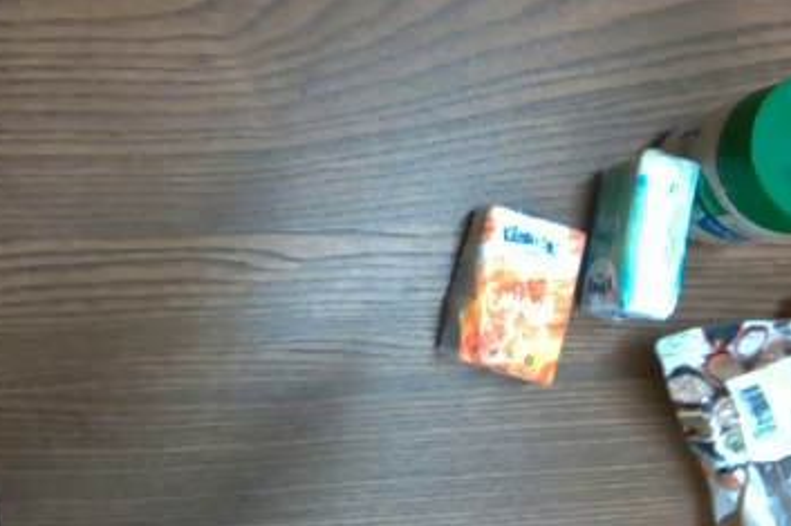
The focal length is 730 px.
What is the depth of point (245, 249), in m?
0.347
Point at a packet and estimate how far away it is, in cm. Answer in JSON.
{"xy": [778, 381], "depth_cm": 34.7}
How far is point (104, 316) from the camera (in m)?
0.335
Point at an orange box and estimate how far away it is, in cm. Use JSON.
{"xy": [520, 258], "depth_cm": 33.7}
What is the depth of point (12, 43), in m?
0.337
